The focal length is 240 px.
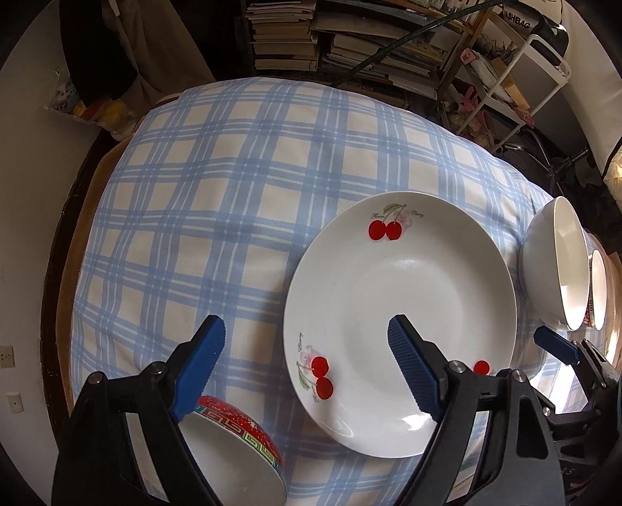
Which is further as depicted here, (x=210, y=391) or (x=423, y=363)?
(x=210, y=391)

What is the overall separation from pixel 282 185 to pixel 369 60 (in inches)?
24.90

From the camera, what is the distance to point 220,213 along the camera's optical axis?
0.171 metres

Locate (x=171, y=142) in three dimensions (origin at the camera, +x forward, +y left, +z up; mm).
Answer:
(202, 142, 116)

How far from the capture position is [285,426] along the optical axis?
0.137m

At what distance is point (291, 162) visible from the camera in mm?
186

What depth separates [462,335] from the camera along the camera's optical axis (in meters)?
0.159

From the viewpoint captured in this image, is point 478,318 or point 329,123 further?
point 329,123

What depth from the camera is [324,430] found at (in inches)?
4.36

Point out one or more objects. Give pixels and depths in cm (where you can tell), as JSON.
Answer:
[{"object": "white trolley", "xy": [536, 78]}, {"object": "blue-checked table", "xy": [218, 194], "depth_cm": 17.5}, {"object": "red patterned bowl", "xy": [237, 444]}]

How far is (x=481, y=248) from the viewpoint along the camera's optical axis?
159 millimetres

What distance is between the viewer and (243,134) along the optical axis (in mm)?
193

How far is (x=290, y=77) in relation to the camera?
2.115 feet

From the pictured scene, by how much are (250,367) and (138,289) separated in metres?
0.113

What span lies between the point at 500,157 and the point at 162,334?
1.200 meters

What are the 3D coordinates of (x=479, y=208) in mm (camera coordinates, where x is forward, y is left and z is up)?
(182, -163, 43)

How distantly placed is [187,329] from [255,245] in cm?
7.8

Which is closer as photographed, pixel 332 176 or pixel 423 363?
pixel 423 363
